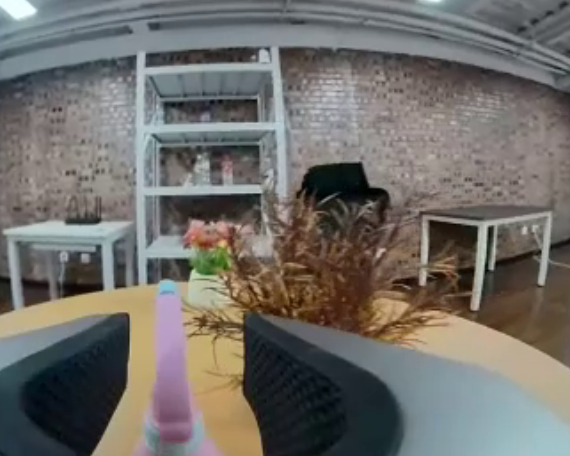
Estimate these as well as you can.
Prompt: Can you estimate how far the spot at x=55, y=64 is from the spot at x=419, y=100?
(A) 6.4 meters
(B) 4.0 meters
Response: (B) 4.0 meters

Prompt: Please compute the straight-line distance between the spot at x=189, y=84 and the spot at x=178, y=57.
(A) 0.6 meters
(B) 1.3 meters
Response: (A) 0.6 meters

Prompt: Checking: how far is the spot at x=176, y=119 from the spot at x=389, y=192?
(A) 1.0 meters
(B) 2.2 meters
Response: (B) 2.2 meters

Prompt: From this vantage point, how far off is the spot at x=55, y=64?
(A) 6.0 meters
(B) 3.2 meters
(C) 1.7 meters
Response: (C) 1.7 meters

Prompt: What depth does the camera see the spot at x=176, y=119 at?
(A) 7.2 meters
(B) 4.0 meters
(C) 2.2 meters
Response: (C) 2.2 meters

